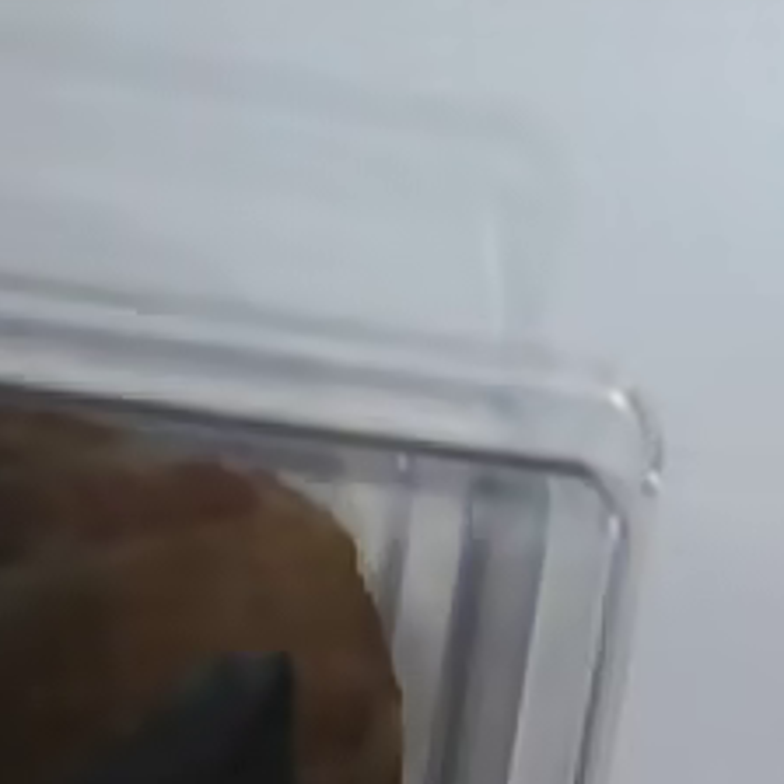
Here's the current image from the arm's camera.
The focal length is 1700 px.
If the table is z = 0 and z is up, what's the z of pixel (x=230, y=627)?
It's 0.034 m up.
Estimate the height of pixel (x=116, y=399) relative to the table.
Its height is 0.000 m.
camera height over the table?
The camera is at 0.236 m.
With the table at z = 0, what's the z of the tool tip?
The drop is 0.117 m.
